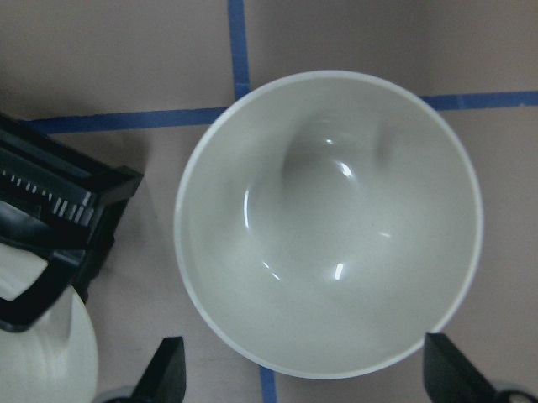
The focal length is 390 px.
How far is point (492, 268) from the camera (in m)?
0.281
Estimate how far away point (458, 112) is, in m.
0.259
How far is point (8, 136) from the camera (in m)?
0.193
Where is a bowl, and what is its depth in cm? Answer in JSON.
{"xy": [328, 220], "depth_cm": 26.4}
